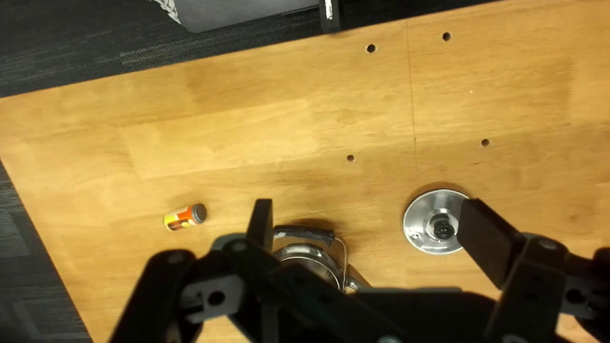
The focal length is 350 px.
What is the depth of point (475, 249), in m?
0.147
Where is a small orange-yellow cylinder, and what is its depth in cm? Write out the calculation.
Location: (185, 217)
Endpoints: (165, 225), (206, 210)
Span in pixels = sqrt((206 - 165)**2 + (225 - 210)**2) = 44 px
Physical span ~ 6.2 cm
Depth = focal length * physical span / span in pixels = 350 * 6.2 / 44 = 49.3 cm
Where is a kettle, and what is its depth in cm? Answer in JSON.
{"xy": [297, 249], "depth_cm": 43.6}
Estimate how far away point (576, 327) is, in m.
0.490
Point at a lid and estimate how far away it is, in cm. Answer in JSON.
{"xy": [432, 215], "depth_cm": 45.1}
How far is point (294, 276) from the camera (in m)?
0.091
